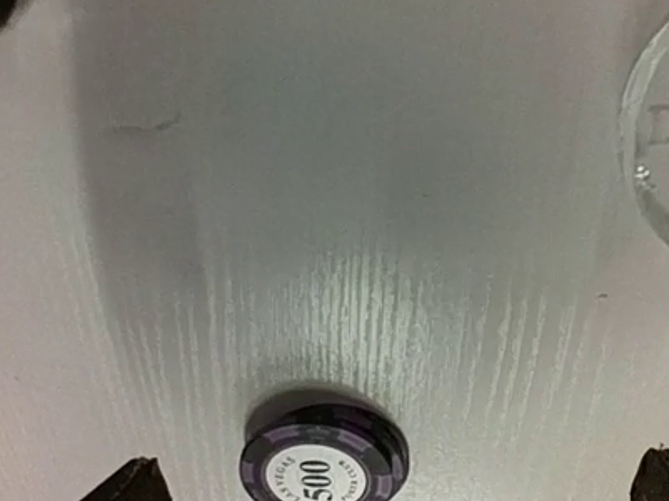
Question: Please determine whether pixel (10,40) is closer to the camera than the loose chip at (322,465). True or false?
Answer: True

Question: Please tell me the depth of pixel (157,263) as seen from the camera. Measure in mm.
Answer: About 130 mm.

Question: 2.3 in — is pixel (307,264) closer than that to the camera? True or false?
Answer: False

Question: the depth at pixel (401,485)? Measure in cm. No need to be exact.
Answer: Approximately 14 cm.

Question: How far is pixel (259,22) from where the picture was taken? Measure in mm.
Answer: I'd estimate 107 mm.

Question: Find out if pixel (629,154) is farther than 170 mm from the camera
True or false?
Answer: False

